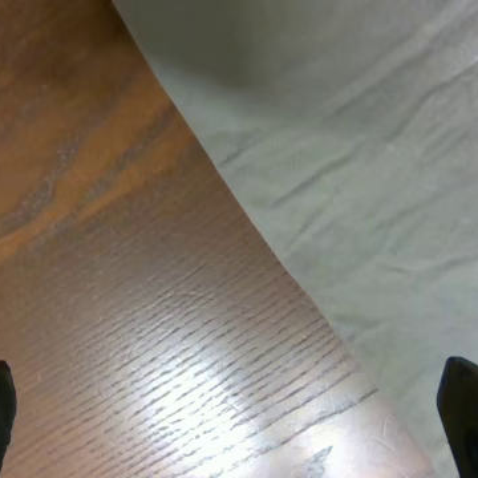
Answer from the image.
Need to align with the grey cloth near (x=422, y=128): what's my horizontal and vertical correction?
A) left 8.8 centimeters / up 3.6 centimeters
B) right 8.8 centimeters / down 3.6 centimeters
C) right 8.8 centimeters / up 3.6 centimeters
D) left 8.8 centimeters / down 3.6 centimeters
C) right 8.8 centimeters / up 3.6 centimeters

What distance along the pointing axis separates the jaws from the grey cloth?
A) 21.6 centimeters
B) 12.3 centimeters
B) 12.3 centimeters

